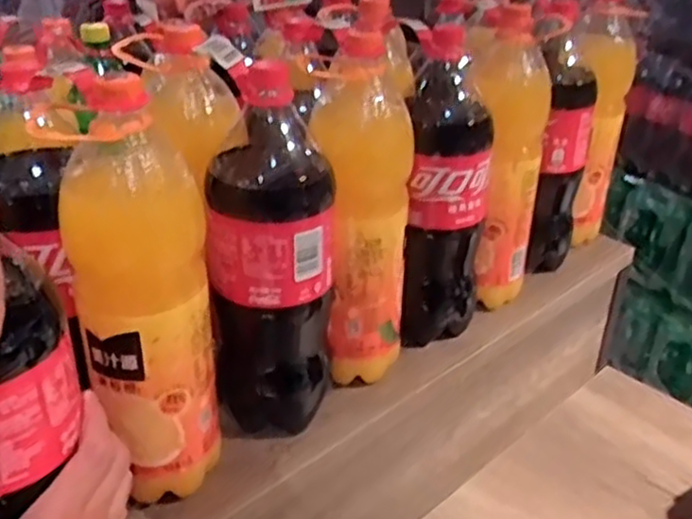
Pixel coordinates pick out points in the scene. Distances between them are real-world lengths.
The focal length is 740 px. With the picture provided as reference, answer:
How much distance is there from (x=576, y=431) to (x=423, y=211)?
440mm

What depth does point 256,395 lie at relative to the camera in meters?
0.657

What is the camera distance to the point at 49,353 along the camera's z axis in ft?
1.431

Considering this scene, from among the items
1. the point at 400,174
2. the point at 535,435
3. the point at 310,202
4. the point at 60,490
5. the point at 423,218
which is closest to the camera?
the point at 60,490

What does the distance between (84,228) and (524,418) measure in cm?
65.1

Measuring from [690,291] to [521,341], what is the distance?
136.1 cm

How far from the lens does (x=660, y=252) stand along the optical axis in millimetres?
2094

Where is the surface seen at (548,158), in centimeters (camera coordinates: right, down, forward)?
(23.9, -11.9, 86.7)

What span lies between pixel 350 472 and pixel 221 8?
575mm

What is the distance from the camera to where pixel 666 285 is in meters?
2.122

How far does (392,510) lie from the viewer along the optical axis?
31.43 inches

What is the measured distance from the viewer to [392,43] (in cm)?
78.8

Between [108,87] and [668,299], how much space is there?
6.510 ft

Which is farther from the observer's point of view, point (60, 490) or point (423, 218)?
point (423, 218)

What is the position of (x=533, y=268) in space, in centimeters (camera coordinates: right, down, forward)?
(24.6, 1.2, 96.5)

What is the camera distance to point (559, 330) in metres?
0.993

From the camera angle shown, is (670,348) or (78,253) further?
(670,348)

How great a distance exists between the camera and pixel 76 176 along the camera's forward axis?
48.5 centimetres

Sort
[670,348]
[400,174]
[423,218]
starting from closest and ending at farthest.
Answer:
[400,174], [423,218], [670,348]

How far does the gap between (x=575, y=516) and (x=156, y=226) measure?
609mm

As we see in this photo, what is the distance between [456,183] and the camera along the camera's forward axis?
0.720 m

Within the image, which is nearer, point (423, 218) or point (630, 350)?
point (423, 218)

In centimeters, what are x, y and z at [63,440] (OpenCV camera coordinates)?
(-16.8, 10.8, 45.1)
